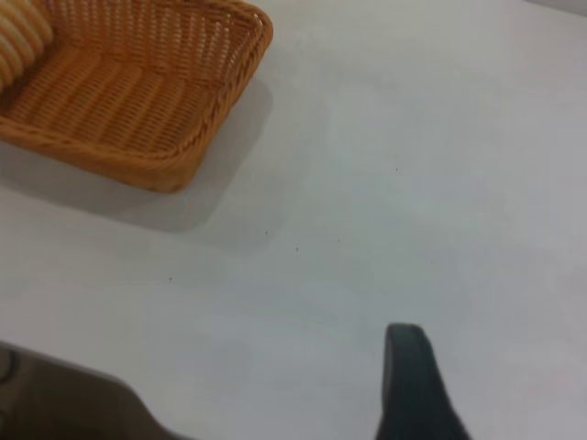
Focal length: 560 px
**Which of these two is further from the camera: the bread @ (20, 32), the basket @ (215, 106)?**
The bread.

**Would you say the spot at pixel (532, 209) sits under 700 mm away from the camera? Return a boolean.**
True

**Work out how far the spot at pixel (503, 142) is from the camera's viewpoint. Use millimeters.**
556 mm.

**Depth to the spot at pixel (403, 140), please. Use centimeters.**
54.7 cm.

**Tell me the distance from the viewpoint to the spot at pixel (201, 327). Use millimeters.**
435 mm.

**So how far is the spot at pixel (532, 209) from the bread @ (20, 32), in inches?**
19.2 in.

